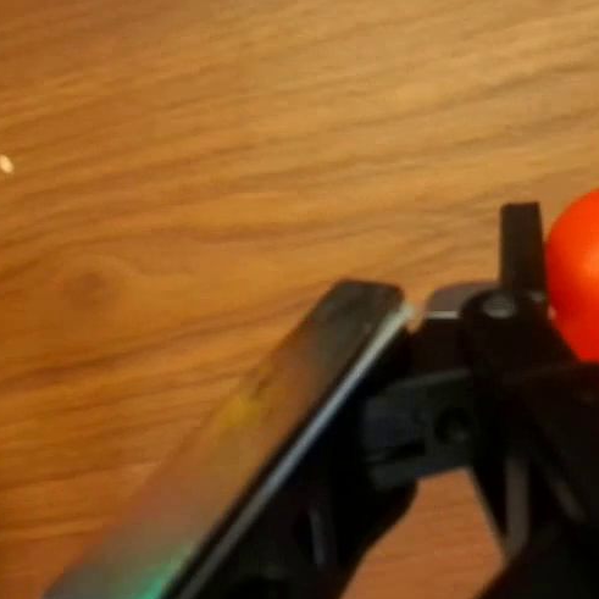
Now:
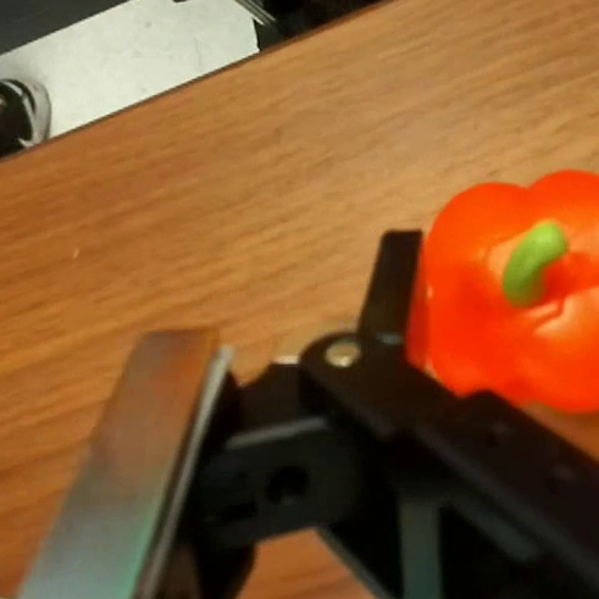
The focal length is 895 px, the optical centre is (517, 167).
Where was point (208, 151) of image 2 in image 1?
[21, 2]
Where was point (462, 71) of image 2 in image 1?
out of view
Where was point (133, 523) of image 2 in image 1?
on the gripper
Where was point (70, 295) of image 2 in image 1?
out of view
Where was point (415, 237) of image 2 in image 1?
on the gripper
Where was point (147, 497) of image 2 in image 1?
on the gripper
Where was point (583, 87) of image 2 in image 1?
out of view
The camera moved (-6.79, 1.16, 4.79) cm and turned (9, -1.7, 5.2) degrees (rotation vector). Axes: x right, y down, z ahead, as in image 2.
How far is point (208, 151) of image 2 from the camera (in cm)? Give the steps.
Match in image 1: (21, 2)
Lens distortion: small
Without the rotation = (21, 2) rotated by (-9, 1.7, -5.2) degrees = (55, 189)
Parallax in x = 55 − 208 = -153 px
Pixels from centre = 55 − 517 = -462 px
Depth = (focal length × move right − pixels from centre × move ahead) ÷ parallax = (895 × (-6.79) − (-462) × 4.79) ÷ (-153) = (-6077.05 − (-2212.98)) ÷ (-153) = -3864.07 ÷ (-153) = 25.3 cm
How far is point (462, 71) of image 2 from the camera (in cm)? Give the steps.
Match in image 1: out of view, so can't triangulate
Estimated depth ≈ 24.0 cm
